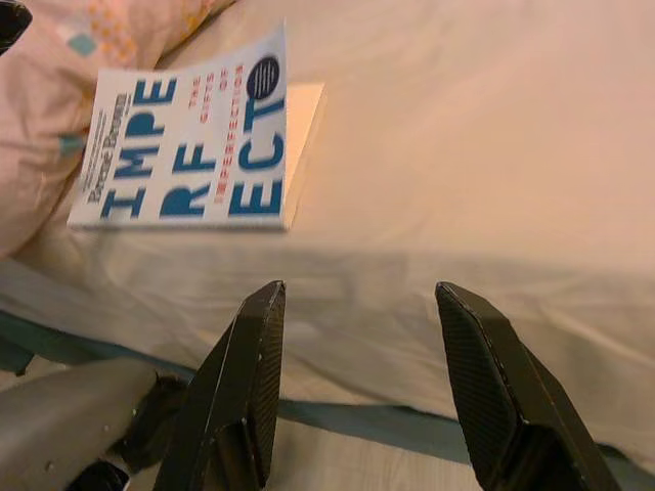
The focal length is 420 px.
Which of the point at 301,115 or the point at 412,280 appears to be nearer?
the point at 412,280

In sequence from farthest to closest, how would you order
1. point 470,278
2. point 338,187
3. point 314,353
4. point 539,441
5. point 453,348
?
point 314,353 → point 338,187 → point 470,278 → point 453,348 → point 539,441

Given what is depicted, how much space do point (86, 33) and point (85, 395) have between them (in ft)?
1.09

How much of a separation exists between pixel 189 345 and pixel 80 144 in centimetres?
21.4

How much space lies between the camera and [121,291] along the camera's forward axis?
345mm

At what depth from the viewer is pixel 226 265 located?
11.51 inches

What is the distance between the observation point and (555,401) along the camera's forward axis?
0.07 m

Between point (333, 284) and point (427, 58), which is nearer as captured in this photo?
point (333, 284)

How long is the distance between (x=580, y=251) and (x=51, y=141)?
1.340 ft

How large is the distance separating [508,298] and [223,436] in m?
0.21

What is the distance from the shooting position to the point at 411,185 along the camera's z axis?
27.1cm

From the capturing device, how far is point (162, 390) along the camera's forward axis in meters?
0.41

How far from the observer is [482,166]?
0.883 feet

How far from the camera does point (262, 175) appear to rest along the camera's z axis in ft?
0.95

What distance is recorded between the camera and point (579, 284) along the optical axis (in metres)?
0.22

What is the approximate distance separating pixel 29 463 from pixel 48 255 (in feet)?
0.55

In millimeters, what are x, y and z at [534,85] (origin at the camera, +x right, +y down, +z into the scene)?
(156, -115, 308)

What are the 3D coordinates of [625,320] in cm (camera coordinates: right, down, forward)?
(16.0, 4.3, 22.0)

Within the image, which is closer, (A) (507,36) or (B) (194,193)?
(B) (194,193)

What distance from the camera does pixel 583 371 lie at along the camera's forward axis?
25.1cm

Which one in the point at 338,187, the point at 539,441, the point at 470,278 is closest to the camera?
the point at 539,441

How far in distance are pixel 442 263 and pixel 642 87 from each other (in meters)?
0.20

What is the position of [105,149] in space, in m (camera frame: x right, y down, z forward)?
(-0.186, -0.077, 0.352)
